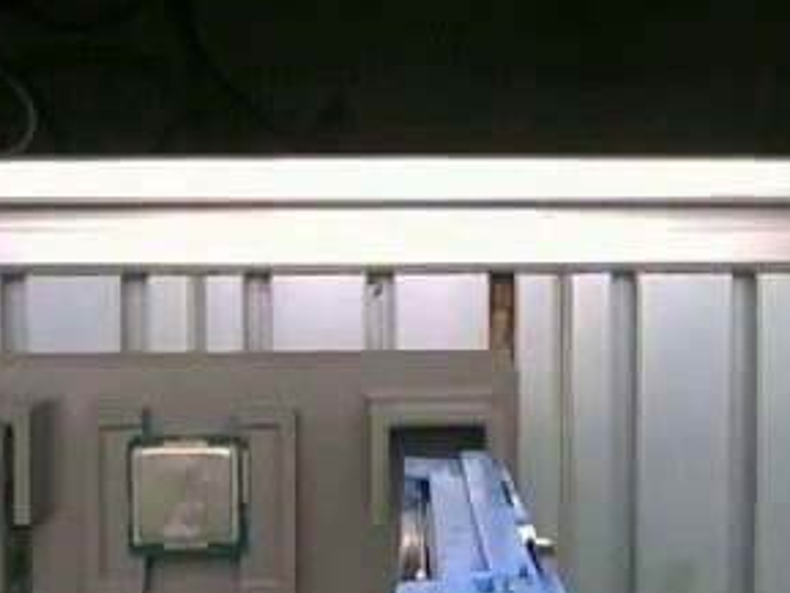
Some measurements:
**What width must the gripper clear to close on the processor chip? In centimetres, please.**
3.4 cm

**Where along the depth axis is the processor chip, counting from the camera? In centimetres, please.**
33.0 cm

